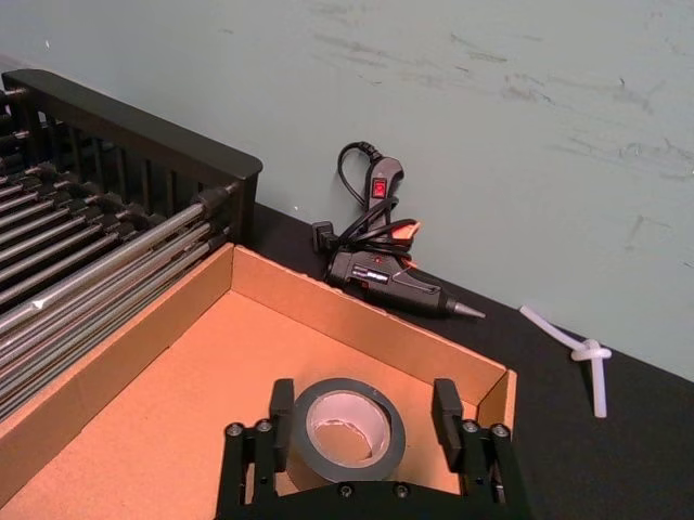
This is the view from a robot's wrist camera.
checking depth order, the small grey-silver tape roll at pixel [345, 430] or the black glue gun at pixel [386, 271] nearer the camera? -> the small grey-silver tape roll
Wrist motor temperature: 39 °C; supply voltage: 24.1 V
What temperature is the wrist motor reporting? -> The wrist motor is reporting 39 °C.
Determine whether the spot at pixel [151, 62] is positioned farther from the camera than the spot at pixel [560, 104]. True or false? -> true
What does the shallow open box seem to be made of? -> Brown cardboard
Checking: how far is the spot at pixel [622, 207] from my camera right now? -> 29.4 cm
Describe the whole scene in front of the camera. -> A black gripper reaches over an open cardboard box holding a roll of grey tape. Behind the box, a glue gun with a coiled cord and a knotted white strip lie on a black surface against a pale, scuffed wall. On the left is a black rack with rows of shiny metal rods.
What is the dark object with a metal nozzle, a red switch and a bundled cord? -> It is a hot glue gun.
